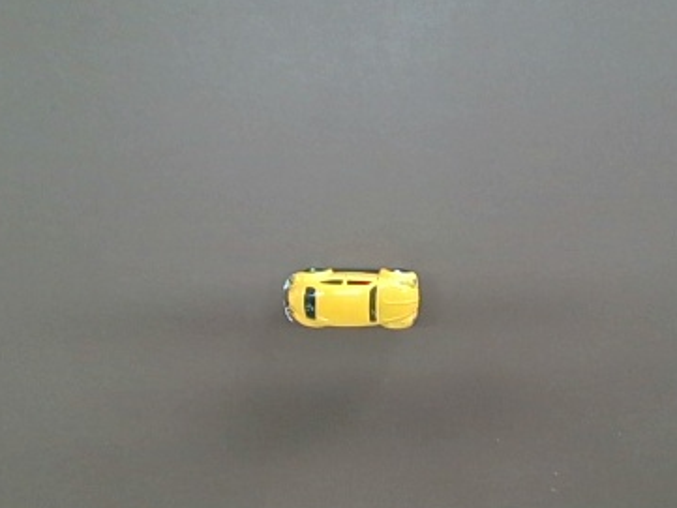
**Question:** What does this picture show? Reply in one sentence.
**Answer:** A small yellow toy car sits on a plain grey-brown surface, seen from above.

**Question:** distance from camera to the spot at x=274, y=32?
**Answer:** 57.2 cm

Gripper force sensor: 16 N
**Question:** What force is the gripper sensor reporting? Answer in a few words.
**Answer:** 16 N

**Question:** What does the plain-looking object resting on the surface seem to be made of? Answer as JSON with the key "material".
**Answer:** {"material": "painted metal or plastic"}

**Question:** From this vantage point, how far off is the car at pixel x=353, y=298?
**Answer:** 57.2 cm

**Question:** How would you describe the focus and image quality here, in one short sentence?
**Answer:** The image is a little soft and low in detail.

